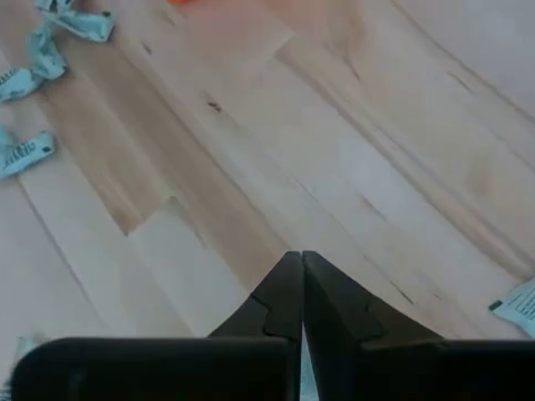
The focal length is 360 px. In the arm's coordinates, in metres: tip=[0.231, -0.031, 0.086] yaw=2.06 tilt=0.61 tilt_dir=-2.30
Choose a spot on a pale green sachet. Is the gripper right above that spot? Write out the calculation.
Pale green sachet: pixel (11, 159)
Spot straight below the gripper: (327, 273)
Offset right in the picture ≈ -0.228 m
Offset up in the picture ≈ 0.084 m
Picture right, in the arm's axes = (cos(yaw), sin(yaw)) = (cos(2.06), sin(2.06)) = (-0.470, 0.883)
Picture up, in the arm's axes = (-sin(yaw), cos(yaw)) = (-0.883, -0.470)
Move = offset right · picture right + offset up · picture up = -0.228 · (-0.470, 0.883) + 0.084 · (-0.883, -0.470) = (0.033, -0.241) m
Target = tip + move = (0.231, -0.031) + (0.033, -0.241) = (0.264, -0.272) m
Length of the move = √(0.033² + (-0.241)²) = 0.243 m
Lined up (within 0.02 m)? 0.243 ≥ 0.02, so no
